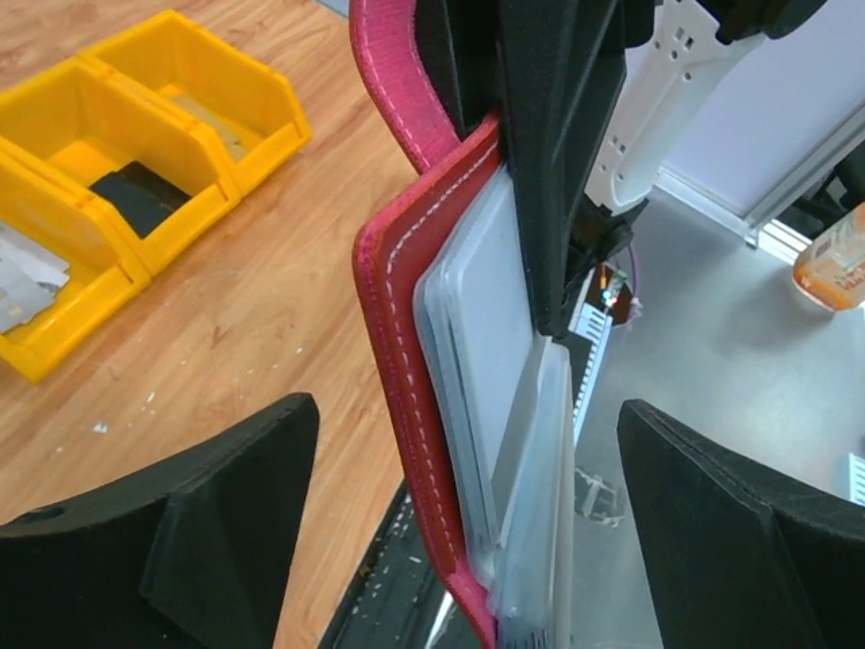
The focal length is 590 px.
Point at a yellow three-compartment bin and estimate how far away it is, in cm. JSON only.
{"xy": [162, 102], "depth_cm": 51.8}
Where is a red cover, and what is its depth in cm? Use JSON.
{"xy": [402, 237], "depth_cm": 7.3}
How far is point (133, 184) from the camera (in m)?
0.551
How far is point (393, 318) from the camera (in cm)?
7.2
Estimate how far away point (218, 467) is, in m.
0.095
